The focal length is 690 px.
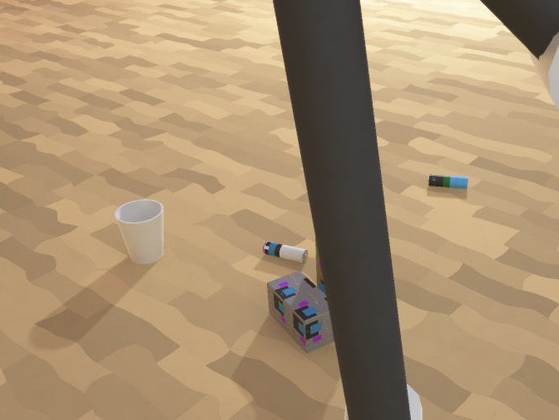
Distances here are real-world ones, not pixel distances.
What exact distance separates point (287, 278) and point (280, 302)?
0.135 ft

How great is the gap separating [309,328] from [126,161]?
70.9 centimetres

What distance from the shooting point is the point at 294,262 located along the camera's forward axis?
1076 millimetres

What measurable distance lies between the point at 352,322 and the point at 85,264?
748 mm

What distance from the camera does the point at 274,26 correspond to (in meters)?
2.294

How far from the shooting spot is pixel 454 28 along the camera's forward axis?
216.5cm

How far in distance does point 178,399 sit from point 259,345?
0.133m

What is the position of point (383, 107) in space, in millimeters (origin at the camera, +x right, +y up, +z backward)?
(247, 241, -1616)

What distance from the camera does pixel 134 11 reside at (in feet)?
8.429

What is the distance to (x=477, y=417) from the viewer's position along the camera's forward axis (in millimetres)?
783

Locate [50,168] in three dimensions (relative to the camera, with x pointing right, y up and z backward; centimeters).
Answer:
(-46.8, 8.4, -142.3)

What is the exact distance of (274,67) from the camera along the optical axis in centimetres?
191.4

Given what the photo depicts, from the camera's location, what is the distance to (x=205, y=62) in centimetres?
198.5

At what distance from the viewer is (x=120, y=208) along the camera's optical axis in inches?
42.94

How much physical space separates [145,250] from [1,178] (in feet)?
1.591

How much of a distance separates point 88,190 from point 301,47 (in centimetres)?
103.8

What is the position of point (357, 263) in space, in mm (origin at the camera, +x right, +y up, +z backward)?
(48, -33, -425)

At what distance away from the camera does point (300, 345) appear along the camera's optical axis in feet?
2.957
